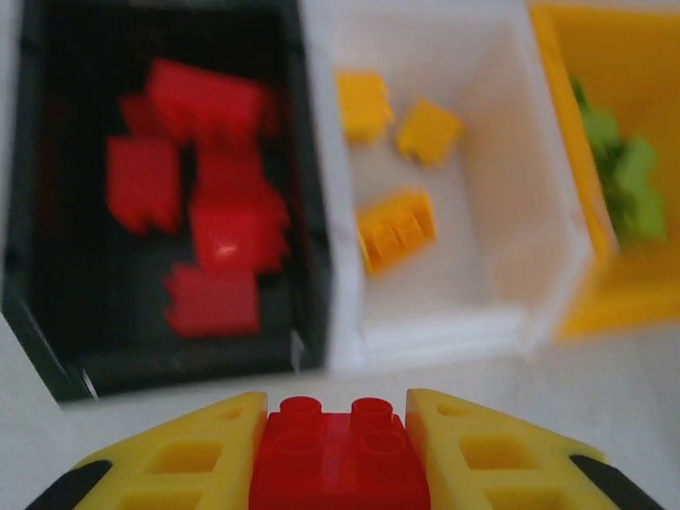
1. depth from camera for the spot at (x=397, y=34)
Looks like 222 mm.
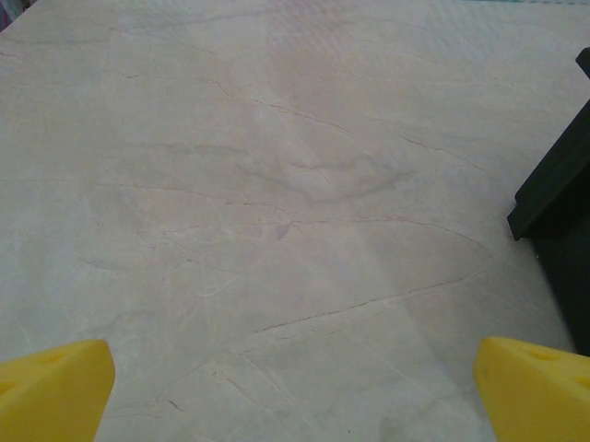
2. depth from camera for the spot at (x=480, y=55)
Looks like 286 mm.
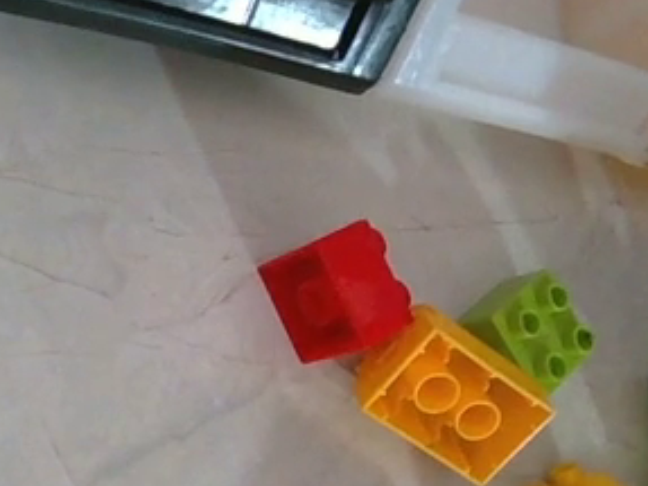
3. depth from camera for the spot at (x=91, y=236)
Looks like 234 mm.
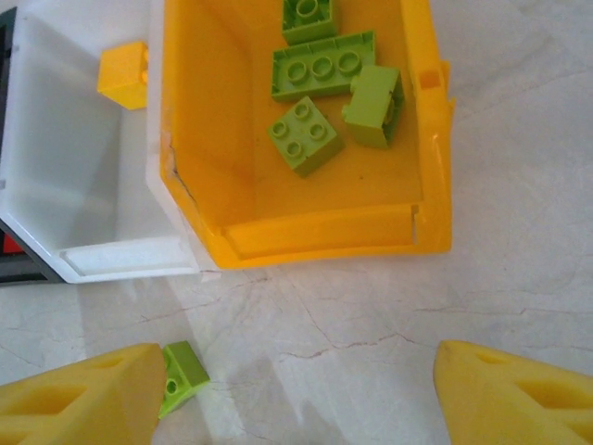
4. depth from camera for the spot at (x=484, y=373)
Looks like 71 mm.
